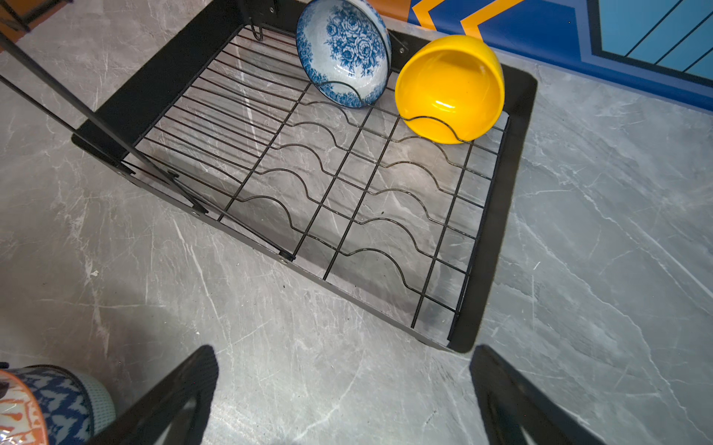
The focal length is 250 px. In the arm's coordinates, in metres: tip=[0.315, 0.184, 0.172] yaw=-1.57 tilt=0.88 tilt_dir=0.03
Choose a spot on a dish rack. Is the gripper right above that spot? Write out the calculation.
Dish rack: at (496, 231)
Where the gripper would land: (350, 342)
Gap right in the image ≈ 0.128 m
Gap up in the image ≈ 0.083 m
Image right, in the arm's axes = (cos(yaw), sin(yaw)) = (cos(-1.57), sin(-1.57)) = (0.001, -1.000)
Image up, in the arm's axes = (-sin(yaw), cos(yaw)) = (1.000, 0.001)
Move = gap right * image right + gap up * image up = 0.128 * (0.001, -1.000) + 0.083 * (1.000, 0.001) = (0.083, -0.128) m
Target = tip + move = (0.315, 0.184) + (0.083, -0.128) = (0.398, 0.056) m
Length of the move = sqrt(0.083^2 + (-0.128)^2) = 0.153 m
Lined up (within 0.02 m)? 0.153 >= 0.02, so no
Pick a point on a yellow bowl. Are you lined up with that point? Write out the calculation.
Yellow bowl: at (448, 84)
Where the gripper would land: (350, 342)
Gap right in the image ≈ 0.115 m
Gap up in the image ≈ 0.253 m
Image right, in the arm's axes = (cos(yaw), sin(yaw)) = (cos(-1.57), sin(-1.57)) = (0.001, -1.000)
Image up, in the arm's axes = (-sin(yaw), cos(yaw)) = (1.000, 0.001)
Move = gap right * image right + gap up * image up = 0.115 * (0.001, -1.000) + 0.253 * (1.000, 0.001) = (0.253, -0.115) m
Target = tip + move = (0.315, 0.184) + (0.253, -0.115) = (0.568, 0.069) m
Length of the move = sqrt(0.253^2 + (-0.115)^2) = 0.278 m
Lined up (within 0.02 m)? 0.278 >= 0.02, so no
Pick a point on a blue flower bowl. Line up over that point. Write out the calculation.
Blue flower bowl: at (347, 54)
Where the gripper would land: (350, 342)
Gap right in the image ≈ 0.000 m
Gap up in the image ≈ 0.321 m
Image right, in the arm's axes = (cos(yaw), sin(yaw)) = (cos(-1.57), sin(-1.57)) = (0.001, -1.000)
Image up, in the arm's axes = (-sin(yaw), cos(yaw)) = (1.000, 0.001)
Move = gap right * image right + gap up * image up = 0.000 * (0.001, -1.000) + 0.321 * (1.000, 0.001) = (0.321, 0.000) m
Target = tip + move = (0.315, 0.184) + (0.321, 0.000) = (0.636, 0.184) m
Length of the move = sqrt(0.321^2 + 0.000^2) = 0.321 m
Lined up before moving (within 0.02 m)? 0.321 >= 0.02, so no
